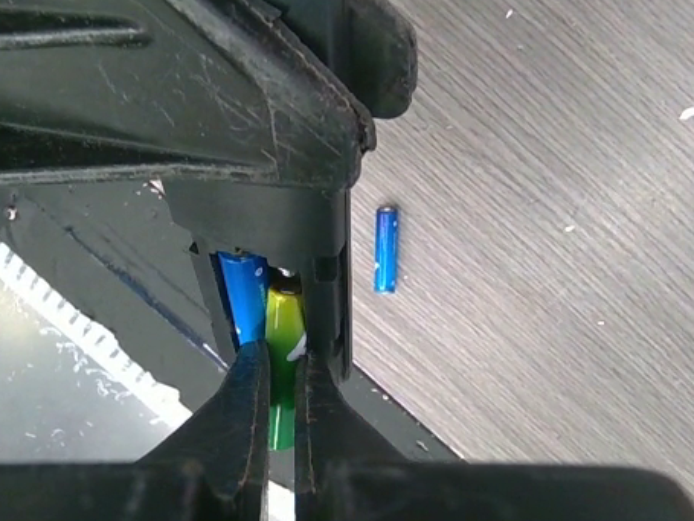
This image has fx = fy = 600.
For the small blue cylindrical battery located at (x=385, y=249) and the point at (x=363, y=70), how much farther from the camera is the first (inches)?
7.4
How far is the small blue cylindrical battery located at (x=385, y=249) located from the grey worktop located at (x=568, y=151) (inches)?
3.5
How much farther into the scene does the point at (x=142, y=404) lie than the point at (x=257, y=136) (inches)?
11.2
closer to camera: the point at (x=194, y=424) or the grey worktop located at (x=568, y=151)?
point at (x=194, y=424)
What's the depth to the point at (x=499, y=8) (inches)?
9.7
